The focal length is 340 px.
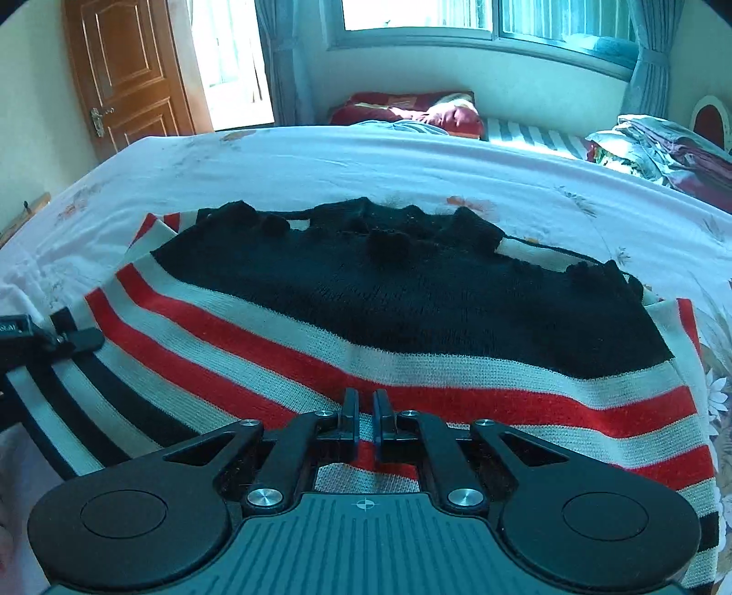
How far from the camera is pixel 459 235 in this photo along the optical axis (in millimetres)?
252

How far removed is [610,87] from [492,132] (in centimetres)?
77.9

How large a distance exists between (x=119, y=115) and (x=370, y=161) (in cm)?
216.1

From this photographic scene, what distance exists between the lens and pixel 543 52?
1.135 m

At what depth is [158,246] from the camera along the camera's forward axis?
262mm

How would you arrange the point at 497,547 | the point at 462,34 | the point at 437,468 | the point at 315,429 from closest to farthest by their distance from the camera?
1. the point at 497,547
2. the point at 437,468
3. the point at 315,429
4. the point at 462,34

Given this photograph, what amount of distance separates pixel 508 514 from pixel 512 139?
1526 mm

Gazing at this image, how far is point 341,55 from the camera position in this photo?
144.8 centimetres

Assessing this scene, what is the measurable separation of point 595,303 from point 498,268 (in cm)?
7.3

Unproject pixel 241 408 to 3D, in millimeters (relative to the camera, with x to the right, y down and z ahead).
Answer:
(-60, 44, 154)

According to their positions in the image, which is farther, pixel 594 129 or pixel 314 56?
pixel 314 56

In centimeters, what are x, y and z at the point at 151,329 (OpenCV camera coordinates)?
(-14.4, 0.9, 19.8)

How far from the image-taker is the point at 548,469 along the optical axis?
6.1 cm

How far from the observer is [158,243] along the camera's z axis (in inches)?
10.51

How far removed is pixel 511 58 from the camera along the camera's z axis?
3.995 ft

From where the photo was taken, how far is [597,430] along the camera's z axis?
0.130 meters

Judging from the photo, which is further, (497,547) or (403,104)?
(403,104)

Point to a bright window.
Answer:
[481, 18]

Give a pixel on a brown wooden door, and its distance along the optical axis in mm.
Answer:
(128, 77), 1356 mm
